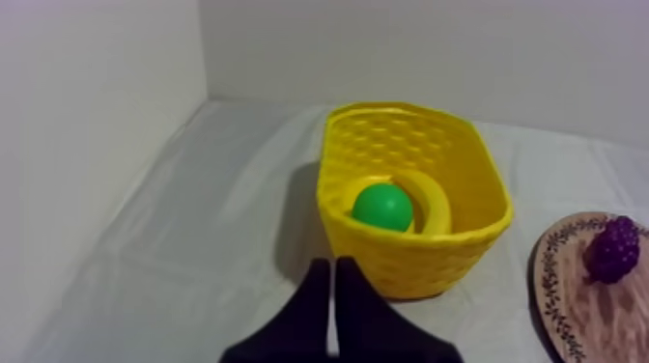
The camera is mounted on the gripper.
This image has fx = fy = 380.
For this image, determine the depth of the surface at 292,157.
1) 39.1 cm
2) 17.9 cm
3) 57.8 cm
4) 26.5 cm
3) 57.8 cm

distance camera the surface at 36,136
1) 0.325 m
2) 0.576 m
1) 0.325 m

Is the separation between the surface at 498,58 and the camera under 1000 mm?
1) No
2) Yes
2) Yes

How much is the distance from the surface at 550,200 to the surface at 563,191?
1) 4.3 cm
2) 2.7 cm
1) 4.3 cm

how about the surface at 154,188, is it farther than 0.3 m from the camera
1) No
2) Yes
2) Yes

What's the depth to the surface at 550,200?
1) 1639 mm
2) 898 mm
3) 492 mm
3) 492 mm

